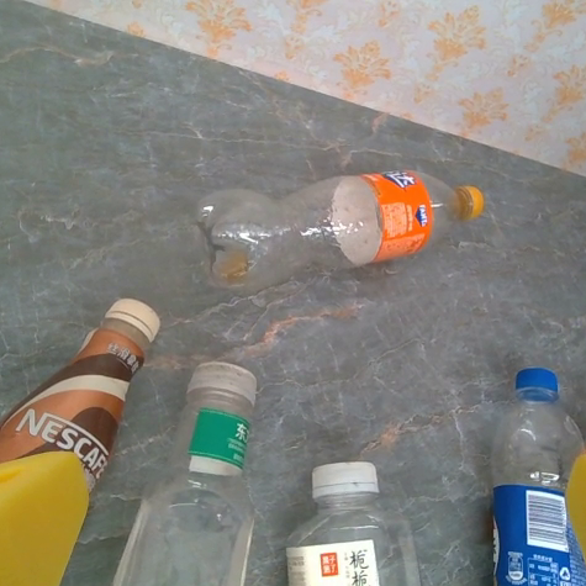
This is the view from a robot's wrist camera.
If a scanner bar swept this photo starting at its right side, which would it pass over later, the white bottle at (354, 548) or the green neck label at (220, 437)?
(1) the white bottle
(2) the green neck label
(2) the green neck label
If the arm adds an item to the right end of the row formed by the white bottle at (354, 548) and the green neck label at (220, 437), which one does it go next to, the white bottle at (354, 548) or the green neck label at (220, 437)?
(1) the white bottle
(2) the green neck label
(1) the white bottle
